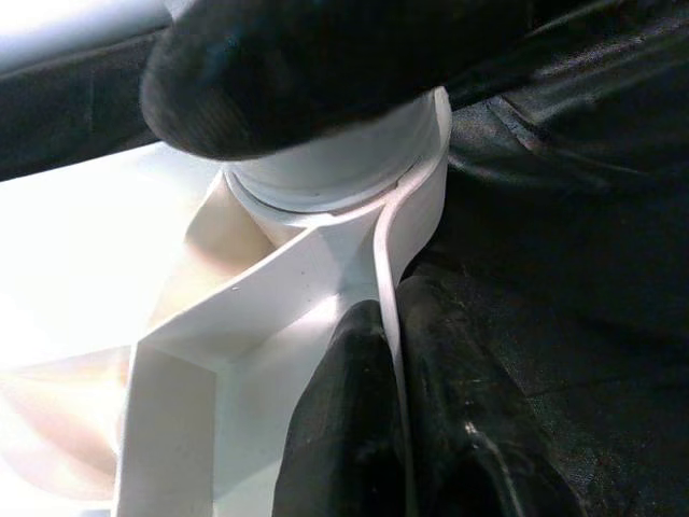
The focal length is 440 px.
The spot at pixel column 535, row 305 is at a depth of 109 mm.
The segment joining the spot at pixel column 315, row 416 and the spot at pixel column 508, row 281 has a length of 70 mm.
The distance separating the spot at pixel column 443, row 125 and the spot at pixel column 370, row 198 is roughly 29 mm.
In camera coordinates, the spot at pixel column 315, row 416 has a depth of 62 mm.
